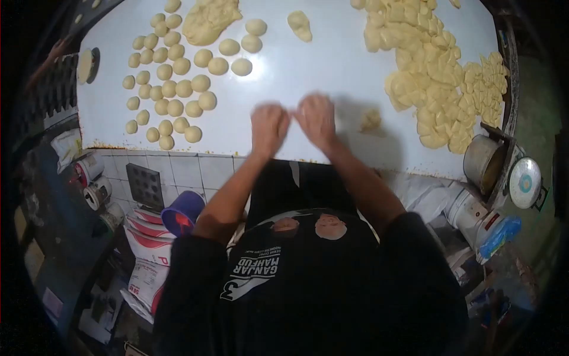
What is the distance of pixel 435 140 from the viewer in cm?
44.2

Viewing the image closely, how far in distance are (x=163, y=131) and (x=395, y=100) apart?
2.200 ft

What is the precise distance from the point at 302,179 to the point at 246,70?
75.4 cm

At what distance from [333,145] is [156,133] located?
52.5 centimetres

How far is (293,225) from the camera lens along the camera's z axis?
0.33 meters

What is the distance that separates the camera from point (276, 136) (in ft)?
1.41

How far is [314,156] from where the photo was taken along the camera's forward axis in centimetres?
51.1

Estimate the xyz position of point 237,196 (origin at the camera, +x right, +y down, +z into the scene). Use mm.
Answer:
(-115, 46, 386)

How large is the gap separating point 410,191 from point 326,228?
791mm

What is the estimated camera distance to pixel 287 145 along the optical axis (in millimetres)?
494

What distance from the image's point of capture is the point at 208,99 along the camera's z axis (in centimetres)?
40.9

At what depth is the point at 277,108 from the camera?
40.8 cm

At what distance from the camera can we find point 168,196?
5.000ft

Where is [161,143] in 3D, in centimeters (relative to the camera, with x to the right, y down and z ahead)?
(-39.6, -9.9, 44.9)

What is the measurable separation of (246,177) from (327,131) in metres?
0.22

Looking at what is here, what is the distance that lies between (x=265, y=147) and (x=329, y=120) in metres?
0.17

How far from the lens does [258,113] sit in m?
0.41

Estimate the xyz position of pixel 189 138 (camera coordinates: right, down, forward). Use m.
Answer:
(-0.279, -0.102, 0.444)
